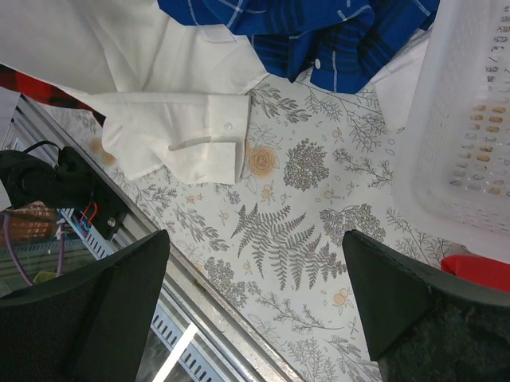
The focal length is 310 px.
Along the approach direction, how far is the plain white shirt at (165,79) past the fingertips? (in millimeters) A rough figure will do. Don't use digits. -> Three hundred eight millimetres
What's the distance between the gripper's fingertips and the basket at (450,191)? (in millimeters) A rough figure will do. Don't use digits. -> Two hundred sixty millimetres
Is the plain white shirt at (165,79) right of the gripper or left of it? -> Left
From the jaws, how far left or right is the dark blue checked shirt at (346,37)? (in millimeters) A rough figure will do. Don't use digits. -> Right eighty-nine millimetres
